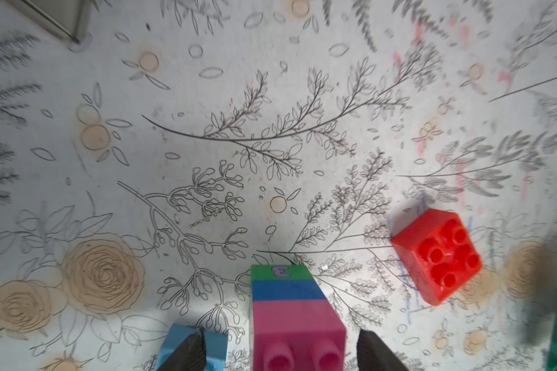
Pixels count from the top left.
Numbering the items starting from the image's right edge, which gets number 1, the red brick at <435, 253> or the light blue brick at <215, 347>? the red brick
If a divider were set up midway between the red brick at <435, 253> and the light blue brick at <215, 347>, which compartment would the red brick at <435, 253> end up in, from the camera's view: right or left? right
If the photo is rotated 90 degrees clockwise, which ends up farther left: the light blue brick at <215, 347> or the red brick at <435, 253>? the light blue brick
